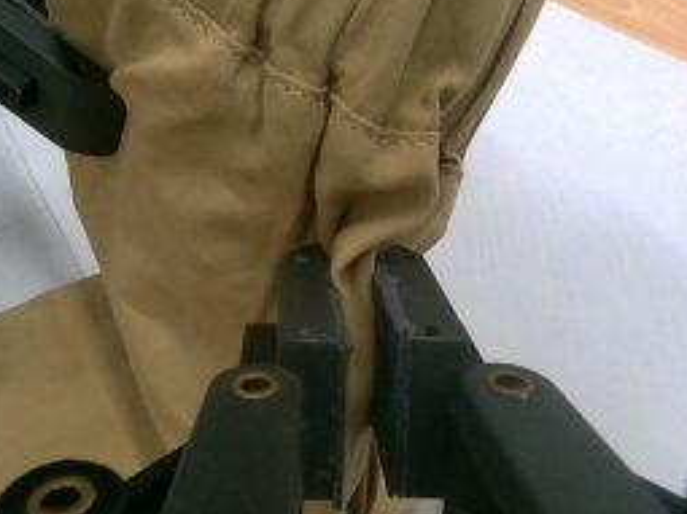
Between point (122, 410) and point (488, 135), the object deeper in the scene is point (488, 135).
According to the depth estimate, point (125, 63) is 0.093m from the camera.
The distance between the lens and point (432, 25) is 0.084m.
